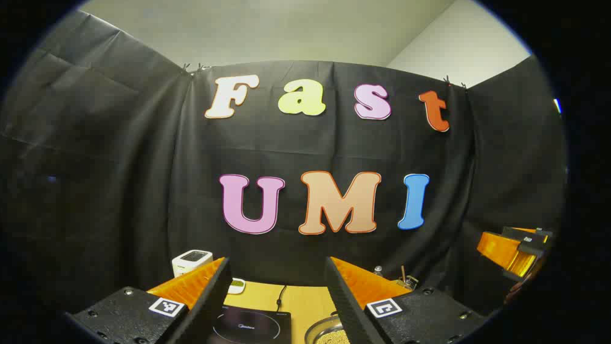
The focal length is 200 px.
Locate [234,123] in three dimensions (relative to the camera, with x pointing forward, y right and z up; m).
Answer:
(0.870, -0.338, 0.272)

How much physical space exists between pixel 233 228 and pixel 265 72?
3.038 feet

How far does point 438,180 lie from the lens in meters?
0.810

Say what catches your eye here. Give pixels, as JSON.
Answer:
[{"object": "pot", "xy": [329, 340]}, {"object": "cooktop", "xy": [249, 338]}]

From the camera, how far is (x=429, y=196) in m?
0.802

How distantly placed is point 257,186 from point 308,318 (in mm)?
657

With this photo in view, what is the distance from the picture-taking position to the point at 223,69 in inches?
36.67

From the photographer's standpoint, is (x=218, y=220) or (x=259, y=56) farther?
(x=259, y=56)

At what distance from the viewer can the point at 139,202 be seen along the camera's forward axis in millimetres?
634

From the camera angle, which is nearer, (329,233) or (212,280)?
(212,280)

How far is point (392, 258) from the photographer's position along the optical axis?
2.559ft

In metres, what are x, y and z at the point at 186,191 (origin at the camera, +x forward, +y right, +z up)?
(0.823, -0.585, -0.113)

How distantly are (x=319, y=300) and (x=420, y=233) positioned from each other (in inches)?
22.88

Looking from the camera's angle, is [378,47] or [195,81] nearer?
[195,81]

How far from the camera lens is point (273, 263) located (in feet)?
2.579

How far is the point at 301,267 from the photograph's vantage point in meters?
0.785

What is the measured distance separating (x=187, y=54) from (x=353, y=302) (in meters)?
2.976

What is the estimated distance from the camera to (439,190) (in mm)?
803
